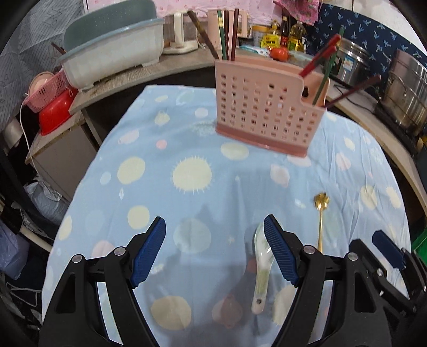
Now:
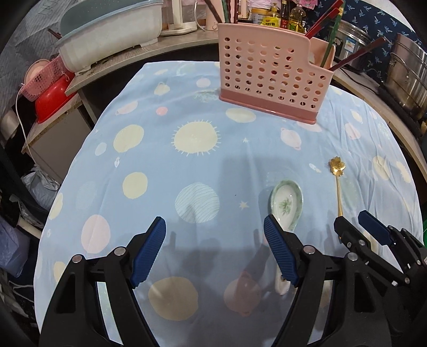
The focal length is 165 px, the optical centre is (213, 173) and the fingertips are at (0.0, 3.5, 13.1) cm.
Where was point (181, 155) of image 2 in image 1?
[179, 192]
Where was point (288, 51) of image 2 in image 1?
[281, 90]
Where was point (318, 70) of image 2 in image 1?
[310, 109]
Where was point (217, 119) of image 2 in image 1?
[212, 156]
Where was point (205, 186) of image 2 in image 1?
[199, 222]
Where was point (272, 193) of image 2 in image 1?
[256, 231]
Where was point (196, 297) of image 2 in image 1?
[189, 312]
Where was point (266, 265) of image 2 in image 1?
[247, 289]
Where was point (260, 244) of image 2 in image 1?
[244, 272]
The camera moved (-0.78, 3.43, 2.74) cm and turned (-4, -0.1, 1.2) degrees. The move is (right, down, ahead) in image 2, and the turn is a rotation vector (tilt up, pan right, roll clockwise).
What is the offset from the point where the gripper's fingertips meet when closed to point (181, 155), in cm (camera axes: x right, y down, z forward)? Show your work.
Same point in image 1: (179, 192)
Lens distortion: small
With the camera's turn undone = (179, 192) rotated by (4, 0.1, -1.2) degrees = (180, 181)
Parallax in y = 181 - 155 = 26 px
Pixels from centre = 181 - 173 = 8 px
Depth = (focal length * move down - pixels from centre * move ahead) / parallax = (165 * 3.43 - 8 * 2.74) / 26 = (565.95 - 21.92) / 26 = 544.03 / 26 = 20.9 cm
Right of the camera ~ -4.2 cm
Down from the camera ~ -2.4 cm
Offset = (right, down, depth) - fingertips = (-4.2, -2.4, 20.9) - (0.0, 3.5, 13.1) = (-4.2, -5.9, 7.8) cm
Between the fingers? no
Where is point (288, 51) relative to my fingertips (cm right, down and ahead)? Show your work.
Same point in image 1: (281, 90)
Lens distortion: too large to triangulate
Estimated depth ~ 16.2 cm
Right of the camera ~ 10.2 cm
Down from the camera ~ -16.6 cm
Offset = (right, down, depth) - fingertips = (10.2, -16.6, 16.2) - (0.0, 3.5, 13.1) = (10.2, -20.1, 3.1) cm
Between the fingers? no
